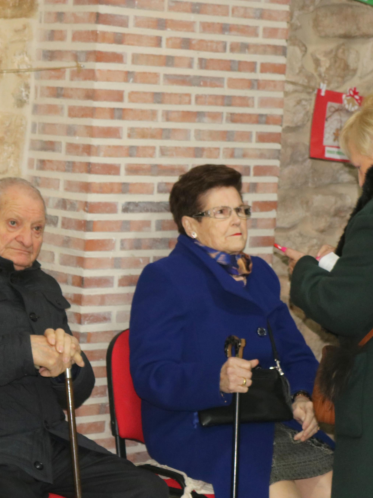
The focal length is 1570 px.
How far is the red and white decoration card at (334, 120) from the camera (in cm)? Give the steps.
Endpoints: (353, 87), (343, 161)
True size ≈ 37.3 cm
Apparent size = sqrt((353 - 343)^2 + (161 - 87)^2) = 75 px
Depth = focal length * true size / apparent size = 1570 * 37.3 / 75 = 780.8 cm
